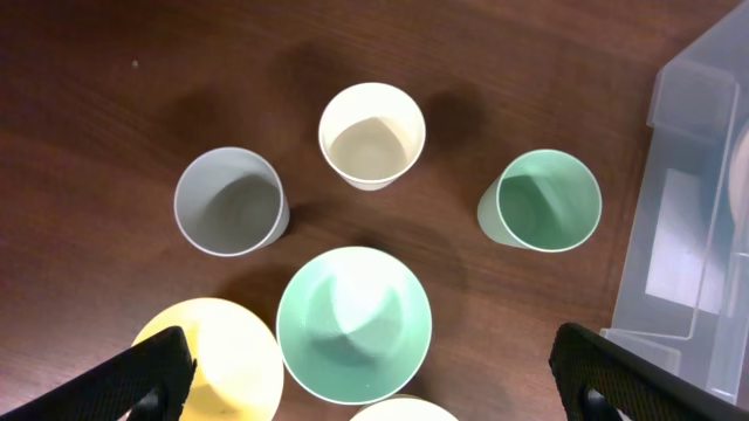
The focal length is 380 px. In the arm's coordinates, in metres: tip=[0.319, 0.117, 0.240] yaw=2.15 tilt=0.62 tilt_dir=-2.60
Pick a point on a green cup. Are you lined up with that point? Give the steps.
Green cup: pixel (542, 202)
Going straight down, the gripper lands at: (366, 294)
Gap right in the picture ≈ 0.158 m
Gap up in the picture ≈ 0.084 m
Picture right, in the arm's axes = (cos(yaw), sin(yaw)) = (cos(2.15), sin(2.15)) = (-0.547, 0.837)
Picture up, in the arm's axes = (-sin(yaw), cos(yaw)) = (-0.837, -0.547)
Move = gap right · picture right + gap up · picture up = 0.158 · (-0.547, 0.837) + 0.084 · (-0.837, -0.547) = (-0.157, 0.086) m
Target = tip + move = (0.319, 0.117) + (-0.157, 0.086) = (0.162, 0.203) m
Length of the move = √((-0.157)² + 0.086²) = 0.179 m
Lined up (within 0.02 m)? 0.179 ≥ 0.02, so no
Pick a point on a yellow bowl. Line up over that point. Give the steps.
Yellow bowl: pixel (238, 381)
Going straight down, the gripper lands at: (366, 294)
Gap right in the picture ≈ -0.110 m
Gap up in the picture ≈ -0.075 m
Picture right, in the arm's axes = (cos(yaw), sin(yaw)) = (cos(2.15), sin(2.15)) = (-0.547, 0.837)
Picture up, in the arm's axes = (-sin(yaw), cos(yaw)) = (-0.837, -0.547)
Move = gap right · picture right + gap up · picture up = -0.110 · (-0.547, 0.837) + (-0.075) · (-0.837, -0.547) = (0.123, -0.051) m
Target = tip + move = (0.319, 0.117) + (0.123, -0.051) = (0.442, 0.066) m
Length of the move = √(0.123² + (-0.051)²) = 0.133 m
Lined up before the move (within 0.02 m)? 0.133 ≥ 0.02, so no
